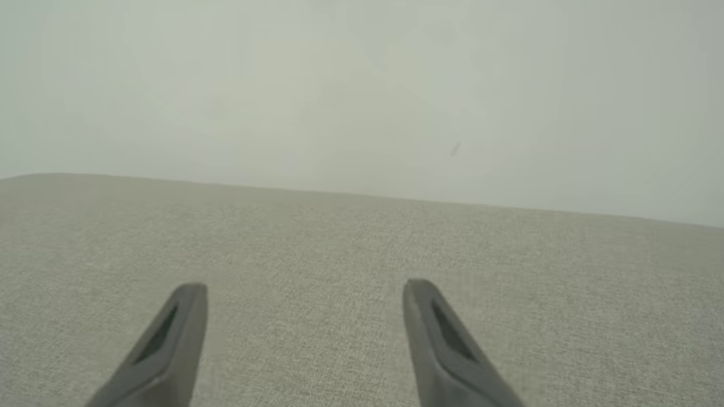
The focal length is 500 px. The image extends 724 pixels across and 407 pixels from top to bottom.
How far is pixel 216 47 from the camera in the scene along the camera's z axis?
0.64m

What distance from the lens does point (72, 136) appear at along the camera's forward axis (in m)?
0.76

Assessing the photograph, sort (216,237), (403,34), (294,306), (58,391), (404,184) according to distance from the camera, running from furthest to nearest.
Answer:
(404,184), (403,34), (216,237), (294,306), (58,391)

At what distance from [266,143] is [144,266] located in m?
0.35

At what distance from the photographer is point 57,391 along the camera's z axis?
22.6 cm

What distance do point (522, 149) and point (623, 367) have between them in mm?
366

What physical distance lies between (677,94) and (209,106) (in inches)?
21.00

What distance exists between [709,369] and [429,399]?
21.4 cm

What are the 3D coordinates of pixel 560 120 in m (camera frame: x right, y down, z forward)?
(0.207, -0.085, 0.547)

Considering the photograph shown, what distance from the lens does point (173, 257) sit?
0.34 meters

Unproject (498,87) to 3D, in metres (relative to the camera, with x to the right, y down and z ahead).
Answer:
(0.144, -0.120, 0.554)

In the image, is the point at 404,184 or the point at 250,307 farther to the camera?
the point at 404,184

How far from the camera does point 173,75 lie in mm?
668

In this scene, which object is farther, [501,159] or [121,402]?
[501,159]

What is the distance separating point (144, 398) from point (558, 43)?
1.769ft

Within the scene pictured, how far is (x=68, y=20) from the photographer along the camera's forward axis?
690mm

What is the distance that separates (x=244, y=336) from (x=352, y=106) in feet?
1.32

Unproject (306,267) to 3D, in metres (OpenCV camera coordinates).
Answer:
(-0.037, 0.042, 0.324)

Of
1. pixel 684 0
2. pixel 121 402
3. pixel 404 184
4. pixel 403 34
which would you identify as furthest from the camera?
pixel 404 184

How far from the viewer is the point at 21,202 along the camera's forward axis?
479mm

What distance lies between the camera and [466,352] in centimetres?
8.8

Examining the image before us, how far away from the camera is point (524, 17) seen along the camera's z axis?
527 mm
